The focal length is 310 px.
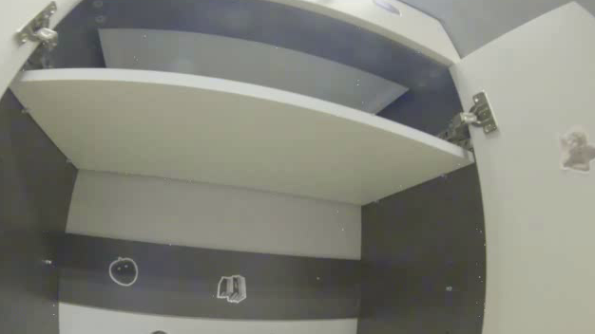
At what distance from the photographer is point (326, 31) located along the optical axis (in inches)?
8.42

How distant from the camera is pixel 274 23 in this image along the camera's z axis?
20.6cm

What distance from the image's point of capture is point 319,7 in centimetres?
19.1

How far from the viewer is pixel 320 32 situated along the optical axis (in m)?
0.215

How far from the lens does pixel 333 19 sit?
20.1 centimetres

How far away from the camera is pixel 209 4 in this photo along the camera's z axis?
7.19 inches

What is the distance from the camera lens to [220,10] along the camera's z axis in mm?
190
